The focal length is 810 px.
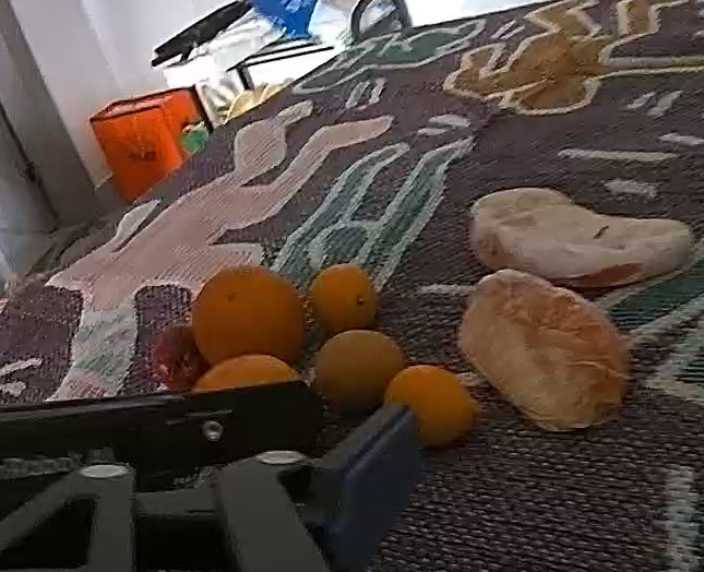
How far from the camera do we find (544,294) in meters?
0.23

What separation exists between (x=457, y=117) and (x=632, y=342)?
211 mm

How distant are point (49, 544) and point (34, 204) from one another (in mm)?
3115

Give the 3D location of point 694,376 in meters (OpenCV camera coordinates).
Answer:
(0.092, 0.026, 0.207)

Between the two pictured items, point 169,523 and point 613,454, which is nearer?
point 169,523

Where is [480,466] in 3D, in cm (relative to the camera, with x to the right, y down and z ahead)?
(3.3, 4.9, 21.6)

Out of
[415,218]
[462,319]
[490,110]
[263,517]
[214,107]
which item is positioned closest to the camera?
[263,517]

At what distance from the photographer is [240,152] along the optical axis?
1.641ft

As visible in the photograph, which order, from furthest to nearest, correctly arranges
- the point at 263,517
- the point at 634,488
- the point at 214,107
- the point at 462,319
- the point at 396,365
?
the point at 214,107
the point at 462,319
the point at 396,365
the point at 634,488
the point at 263,517

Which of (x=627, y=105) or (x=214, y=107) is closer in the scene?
(x=627, y=105)

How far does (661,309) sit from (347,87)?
330 millimetres

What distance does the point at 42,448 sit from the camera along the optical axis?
14.5 centimetres

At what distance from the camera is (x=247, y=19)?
200.4 centimetres

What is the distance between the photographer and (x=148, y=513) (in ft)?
0.30

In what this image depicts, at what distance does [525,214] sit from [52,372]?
227mm

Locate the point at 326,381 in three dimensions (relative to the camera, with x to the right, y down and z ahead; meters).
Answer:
(-0.008, 0.029, 0.250)

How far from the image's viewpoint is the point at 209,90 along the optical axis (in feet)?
7.05

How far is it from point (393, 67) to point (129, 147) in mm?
2232

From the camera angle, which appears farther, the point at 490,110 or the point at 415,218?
the point at 490,110

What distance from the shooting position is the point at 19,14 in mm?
2486

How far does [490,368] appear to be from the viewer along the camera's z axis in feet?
0.78

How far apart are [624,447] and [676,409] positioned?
0.02 metres

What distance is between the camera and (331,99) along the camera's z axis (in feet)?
1.67
